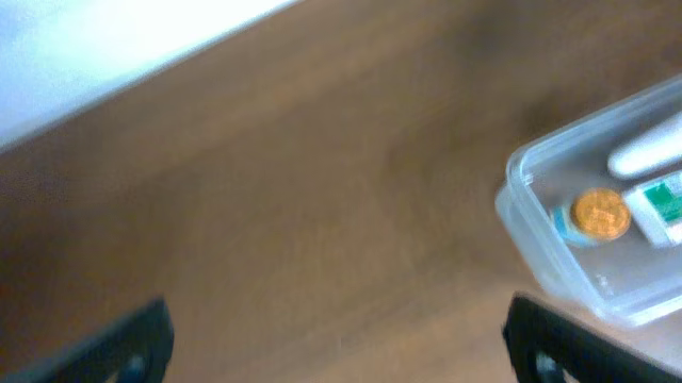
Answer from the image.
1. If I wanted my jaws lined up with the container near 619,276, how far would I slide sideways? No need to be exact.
25 centimetres right
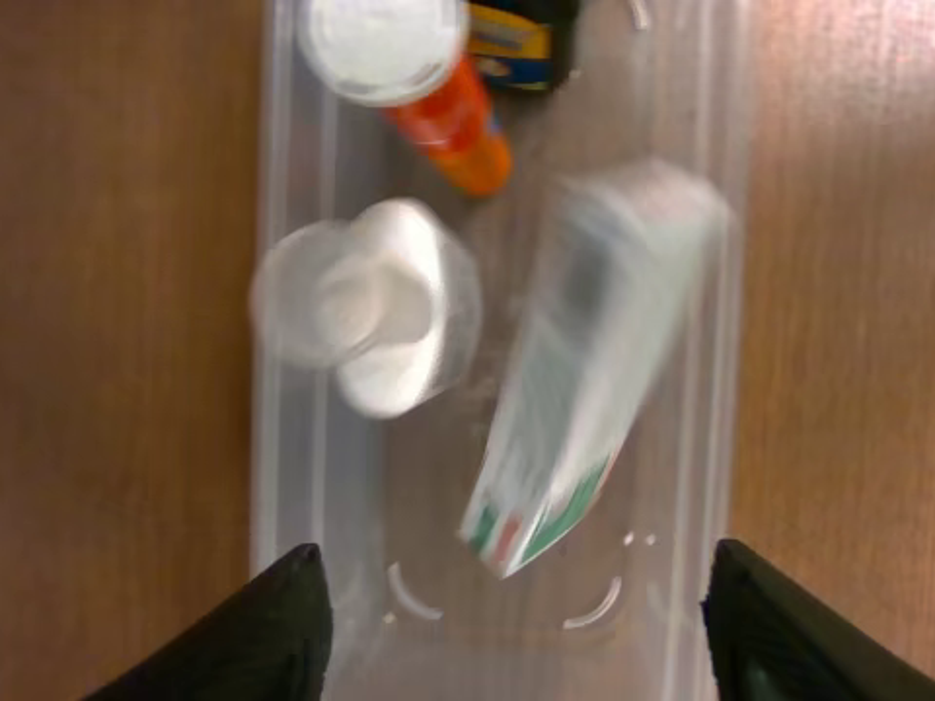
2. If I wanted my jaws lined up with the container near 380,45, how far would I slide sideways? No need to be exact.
3 centimetres left
